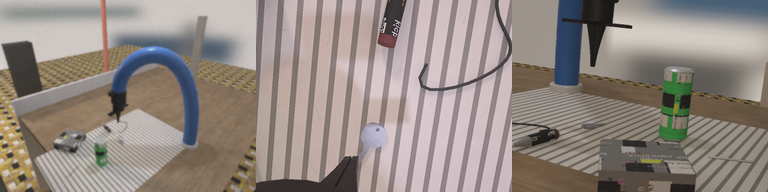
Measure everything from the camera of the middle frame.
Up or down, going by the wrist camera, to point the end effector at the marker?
Up
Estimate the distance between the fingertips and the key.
4.7 inches
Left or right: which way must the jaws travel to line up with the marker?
Right
